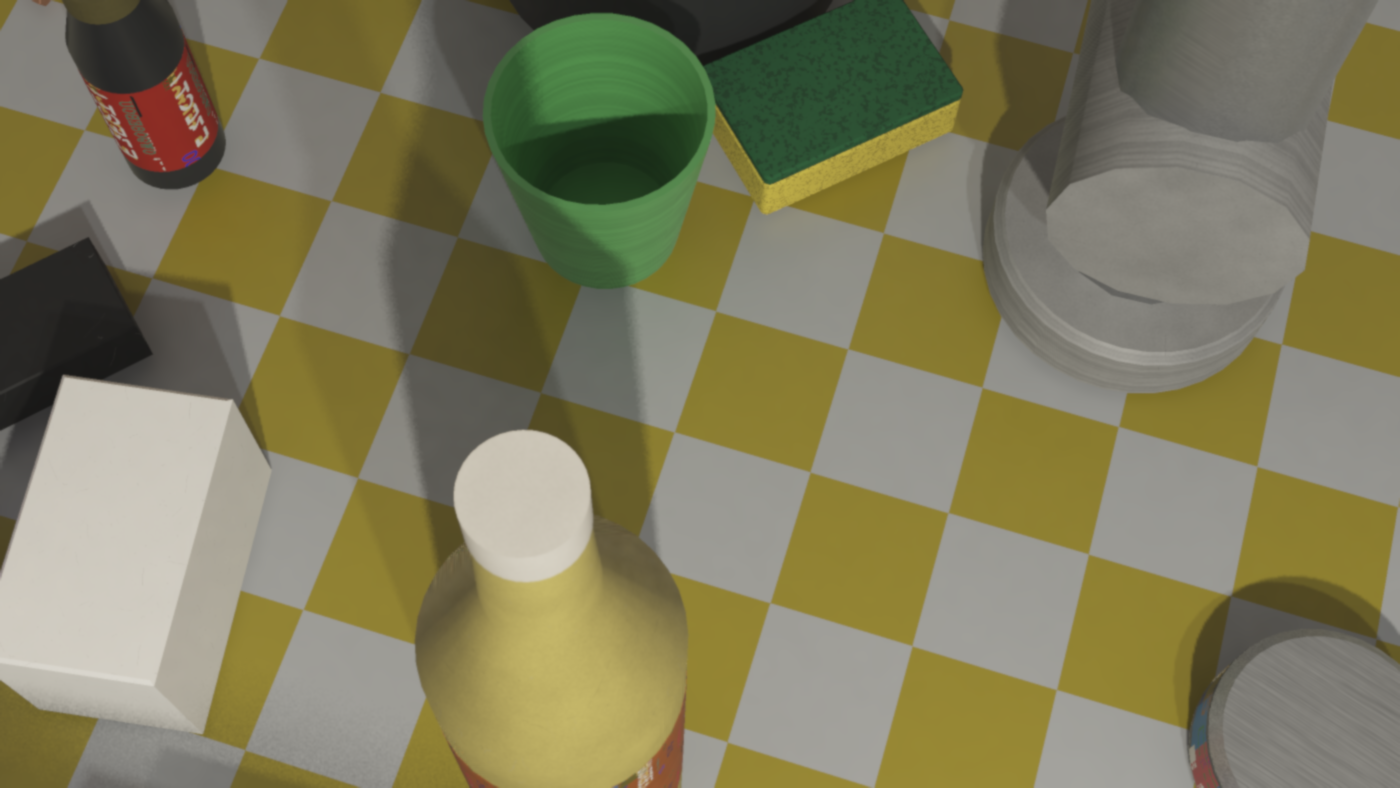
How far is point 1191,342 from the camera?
2.339 ft

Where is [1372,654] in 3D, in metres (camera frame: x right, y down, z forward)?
(0.246, 0.095, 0.664)

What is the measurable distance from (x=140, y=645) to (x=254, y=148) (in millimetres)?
252

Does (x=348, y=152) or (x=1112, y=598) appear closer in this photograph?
(x=1112, y=598)

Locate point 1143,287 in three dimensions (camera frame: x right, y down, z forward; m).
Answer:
(0.166, -0.040, 0.679)

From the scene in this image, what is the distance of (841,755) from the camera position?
2.232 feet

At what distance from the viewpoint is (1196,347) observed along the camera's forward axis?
71.2 centimetres

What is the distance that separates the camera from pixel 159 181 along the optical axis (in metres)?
0.766

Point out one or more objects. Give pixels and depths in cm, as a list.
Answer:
- block (130, 554): 63.0 cm
- bottle (551, 632): 44.6 cm

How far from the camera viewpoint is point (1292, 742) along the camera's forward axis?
65.0 cm

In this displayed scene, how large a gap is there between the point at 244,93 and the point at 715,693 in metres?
0.335

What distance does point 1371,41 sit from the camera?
813 mm

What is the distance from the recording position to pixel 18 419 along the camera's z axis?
726mm

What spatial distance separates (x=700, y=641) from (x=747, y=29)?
0.856ft

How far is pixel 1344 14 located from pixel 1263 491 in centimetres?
23.8

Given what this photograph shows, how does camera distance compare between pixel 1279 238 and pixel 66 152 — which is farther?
pixel 66 152

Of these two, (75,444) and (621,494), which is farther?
(621,494)

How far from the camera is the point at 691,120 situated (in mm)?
715
